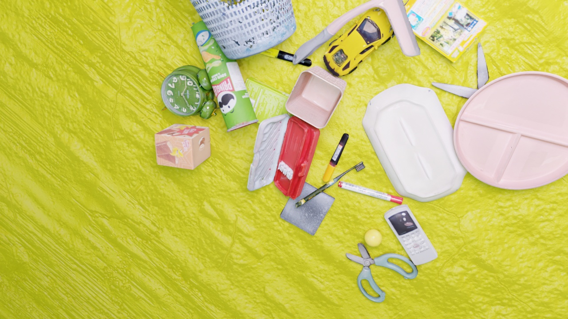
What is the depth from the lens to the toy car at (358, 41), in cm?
78.3
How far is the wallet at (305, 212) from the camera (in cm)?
97.2
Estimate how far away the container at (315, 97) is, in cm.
81.7
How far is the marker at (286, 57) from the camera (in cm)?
85.7
